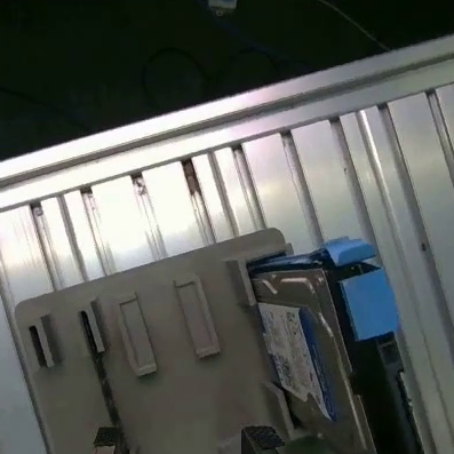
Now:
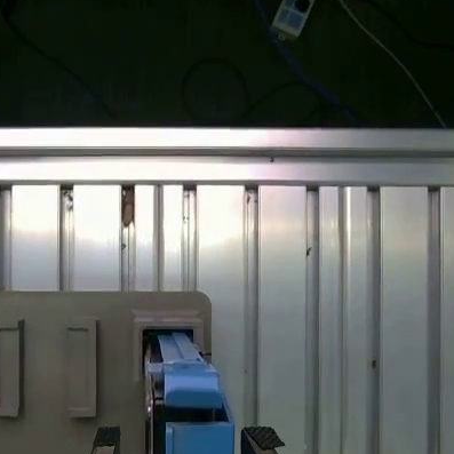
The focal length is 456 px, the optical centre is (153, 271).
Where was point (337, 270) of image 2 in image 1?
[373, 179]
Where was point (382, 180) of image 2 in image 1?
[387, 96]
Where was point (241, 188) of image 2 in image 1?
[278, 135]
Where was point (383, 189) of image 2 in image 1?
[390, 104]
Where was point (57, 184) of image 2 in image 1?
[128, 175]
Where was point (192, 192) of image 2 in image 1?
[238, 151]
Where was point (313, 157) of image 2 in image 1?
[327, 94]
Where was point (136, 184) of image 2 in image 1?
[192, 156]
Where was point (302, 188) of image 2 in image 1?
[326, 121]
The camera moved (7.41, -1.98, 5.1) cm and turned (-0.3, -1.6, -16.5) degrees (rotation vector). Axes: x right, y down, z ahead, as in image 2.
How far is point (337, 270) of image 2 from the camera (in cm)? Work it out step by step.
Match in image 1: (373, 179)
Lens distortion: small
Corrected for the turn = (373, 179) rotated by (0.3, 1.6, 16.5) degrees = (407, 244)
Disparity in x = 407 - 337 = 70 px
Pixels from centre = 407 - 153 = 254 px
Depth = (focal length * move right - pixels from centre * move ahead) / disparity = (456 * 7.41 - 254 * 5.1) / 70 = (3378.96 - 1295.4) / 70 = 2083.56 / 70 = 29.8 cm
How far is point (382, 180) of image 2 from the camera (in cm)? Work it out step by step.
Match in image 1: (387, 96)
Lens distortion: small
Corrected for the turn = (387, 96) rotated by (0.3, 1.6, 16.5) degrees = (445, 167)
Disparity in x = 445 - 382 = 63 px
Pixels from centre = 445 - 153 = 292 px
Depth = (focal length * move right - pixels from centre * move ahead) / disparity = (456 * 7.41 - 292 * 5.1) / 63 = (3378.96 - 1489.2) / 63 = 1889.76 / 63 = 30.0 cm
